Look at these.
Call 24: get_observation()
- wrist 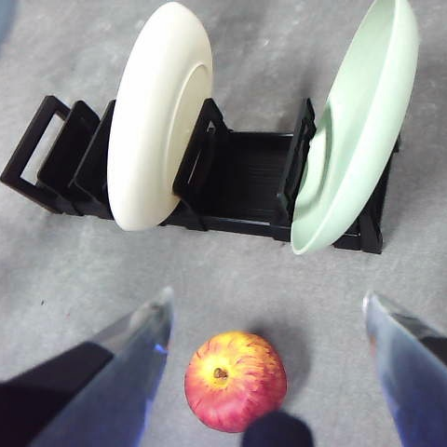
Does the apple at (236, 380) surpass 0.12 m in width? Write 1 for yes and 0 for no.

0

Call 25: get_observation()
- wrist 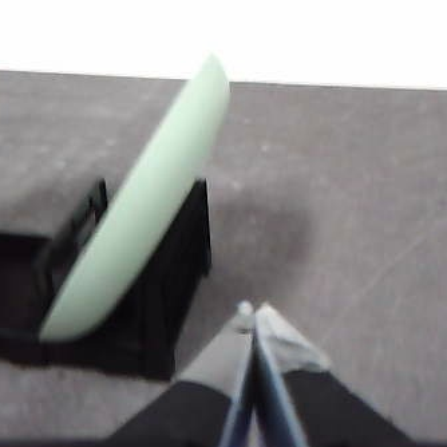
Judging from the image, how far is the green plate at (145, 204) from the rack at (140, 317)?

~0.096 m

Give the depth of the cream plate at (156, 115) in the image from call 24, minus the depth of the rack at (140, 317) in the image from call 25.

-0.049 m

